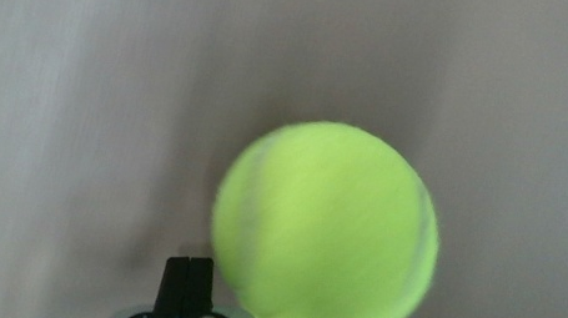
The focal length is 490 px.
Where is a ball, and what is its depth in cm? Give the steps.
Pixel: (327, 240)
Endpoints: (214, 205), (435, 255)
Apparent size = sqrt((435 - 214)^2 + (255 - 205)^2) = 227 px
True size: about 7.1 cm
Distance = focal length * true size / apparent size = 490 * 7.1 / 227 = 15.3 cm
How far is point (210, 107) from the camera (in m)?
0.164
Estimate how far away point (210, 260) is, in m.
0.160
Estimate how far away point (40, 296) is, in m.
0.162
